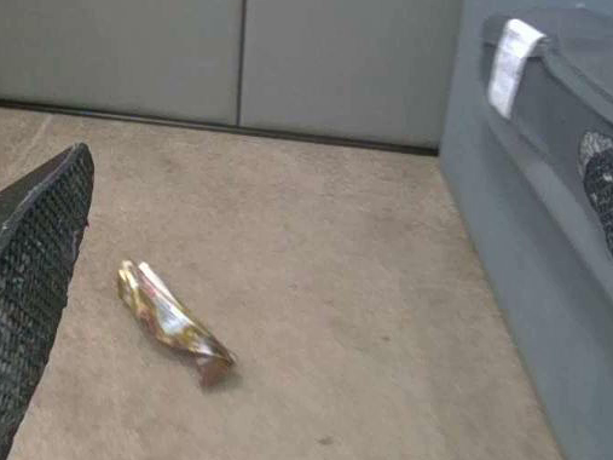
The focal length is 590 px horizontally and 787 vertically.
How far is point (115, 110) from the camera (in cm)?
112.7
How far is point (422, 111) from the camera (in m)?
1.120
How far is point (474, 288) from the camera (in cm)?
87.6
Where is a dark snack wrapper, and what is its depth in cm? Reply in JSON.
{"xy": [171, 321], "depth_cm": 70.2}
